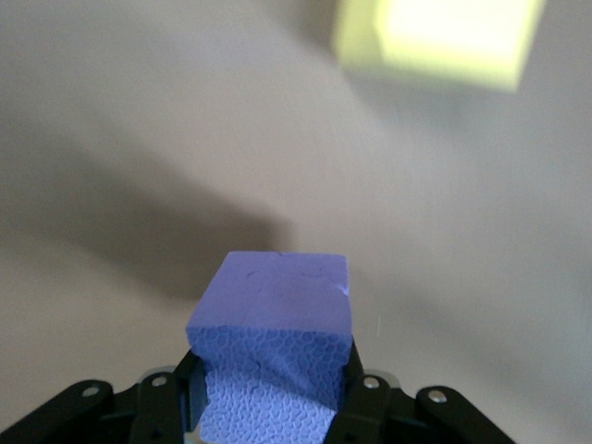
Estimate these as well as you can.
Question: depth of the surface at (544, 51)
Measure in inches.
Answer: approximately 8.1 inches

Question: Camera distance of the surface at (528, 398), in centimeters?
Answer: approximately 30.8 centimeters

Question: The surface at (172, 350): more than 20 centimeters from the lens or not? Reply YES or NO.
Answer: YES

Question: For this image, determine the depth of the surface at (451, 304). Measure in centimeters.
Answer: approximately 25.9 centimeters

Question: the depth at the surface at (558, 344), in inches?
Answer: approximately 11.5 inches

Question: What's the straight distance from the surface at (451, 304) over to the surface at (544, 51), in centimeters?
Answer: approximately 17.0 centimeters

